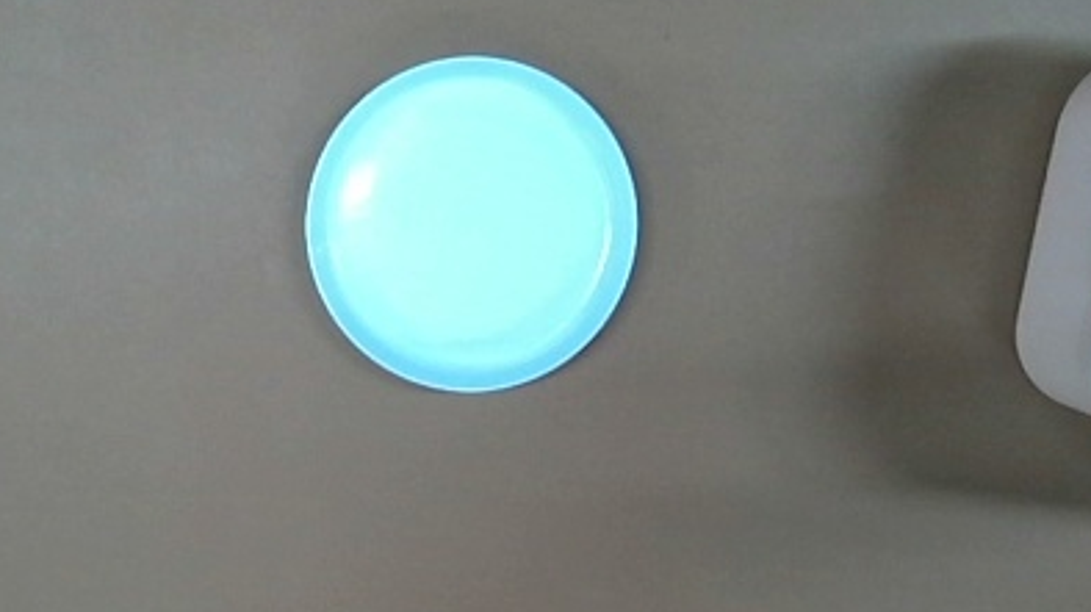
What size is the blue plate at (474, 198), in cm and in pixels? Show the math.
True size: about 18.6 cm
Edges: (472, 56), (472, 391)
Size in the image = 391 - 56 = 335 px
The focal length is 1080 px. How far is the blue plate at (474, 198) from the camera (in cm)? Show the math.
Depth = focal length * true size / size in the image = 1080 * 18.6 / 335 = 60.0 cm
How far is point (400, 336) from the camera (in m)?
0.624
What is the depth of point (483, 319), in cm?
62.2
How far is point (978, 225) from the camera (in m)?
0.606
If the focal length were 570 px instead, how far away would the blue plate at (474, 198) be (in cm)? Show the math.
Depth = focal length * true size / size in the image = 570 * 18.6 / 335 = 31.6 cm
